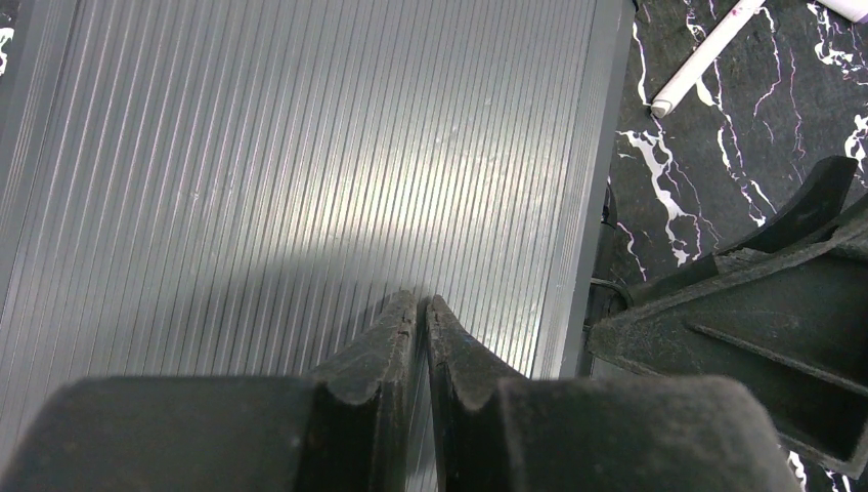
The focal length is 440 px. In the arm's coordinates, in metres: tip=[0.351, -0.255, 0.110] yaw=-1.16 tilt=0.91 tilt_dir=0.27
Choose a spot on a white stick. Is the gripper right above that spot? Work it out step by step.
White stick: pixel (697, 64)
Spot straight below the gripper: (418, 302)
Offset right in the image ≈ 0.192 m
Offset up in the image ≈ 0.138 m
Image right, in the arm's axes = (cos(yaw), sin(yaw)) = (cos(-1.16), sin(-1.16)) = (0.399, -0.917)
Image up, in the arm's axes = (-sin(yaw), cos(yaw)) = (0.917, 0.399)
Move = offset right * image right + offset up * image up = 0.192 * (0.399, -0.917) + 0.138 * (0.917, 0.399) = (0.203, -0.121) m
New position = tip + move = (0.351, -0.255) + (0.203, -0.121) = (0.554, -0.376) m
Length of the move = sqrt(0.203^2 + (-0.121)^2) = 0.236 m
Lined up (within 0.02 m)? 0.236 >= 0.02, so no
